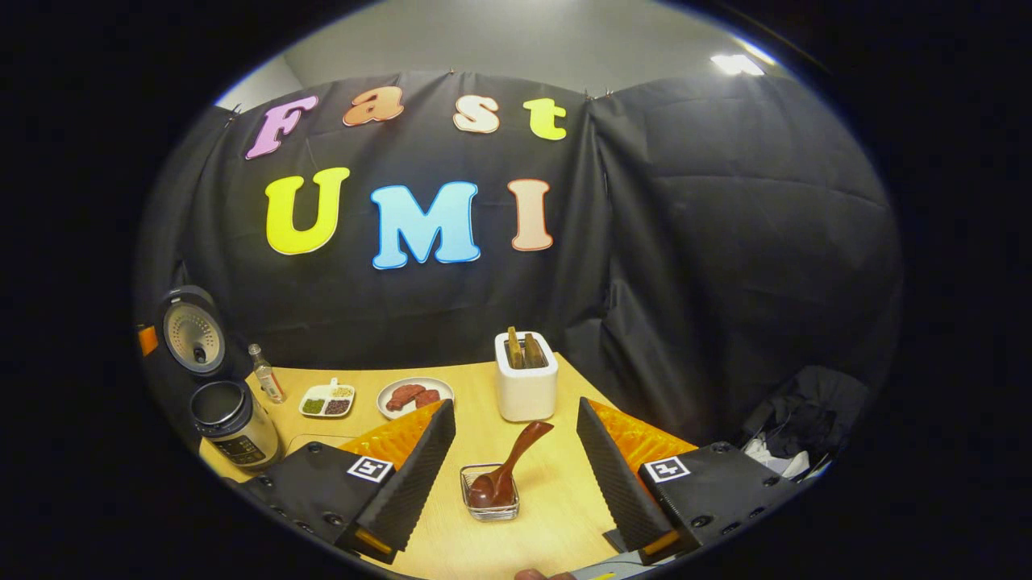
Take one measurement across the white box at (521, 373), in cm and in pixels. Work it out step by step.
Actual size ≈ 11.9 cm
Opposite edges: (497, 375), (557, 372)
Apparent size = √((557 - 497)² + (375 - 372)²) = 60 px
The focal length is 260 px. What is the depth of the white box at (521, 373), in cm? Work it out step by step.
Depth = focal length × actual size / apparent size = 260 × 11.9 / 60 = 51.6 cm
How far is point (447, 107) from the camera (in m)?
0.724
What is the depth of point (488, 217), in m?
0.876
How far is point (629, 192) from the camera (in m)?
0.933
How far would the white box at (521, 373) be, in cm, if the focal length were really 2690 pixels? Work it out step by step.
Depth = focal length × actual size / apparent size = 2690 × 11.9 / 60 = 533.5 cm
